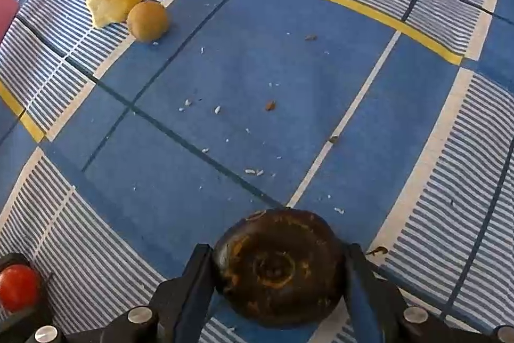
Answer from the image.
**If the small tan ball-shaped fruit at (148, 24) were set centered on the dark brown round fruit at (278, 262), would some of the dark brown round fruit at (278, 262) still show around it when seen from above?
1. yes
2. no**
1

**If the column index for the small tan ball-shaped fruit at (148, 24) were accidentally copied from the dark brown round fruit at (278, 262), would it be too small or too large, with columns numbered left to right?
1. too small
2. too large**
2

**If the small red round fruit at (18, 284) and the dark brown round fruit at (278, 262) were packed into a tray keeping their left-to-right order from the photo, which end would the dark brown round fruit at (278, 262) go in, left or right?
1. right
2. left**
1

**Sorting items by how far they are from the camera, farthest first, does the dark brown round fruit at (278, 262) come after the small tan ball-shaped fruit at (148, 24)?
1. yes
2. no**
1

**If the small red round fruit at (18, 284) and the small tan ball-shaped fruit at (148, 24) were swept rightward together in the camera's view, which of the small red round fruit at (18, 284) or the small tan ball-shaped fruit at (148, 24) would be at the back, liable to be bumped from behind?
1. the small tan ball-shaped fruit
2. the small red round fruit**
2

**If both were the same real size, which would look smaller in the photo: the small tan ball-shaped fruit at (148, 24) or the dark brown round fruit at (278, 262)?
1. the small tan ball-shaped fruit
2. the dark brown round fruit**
1

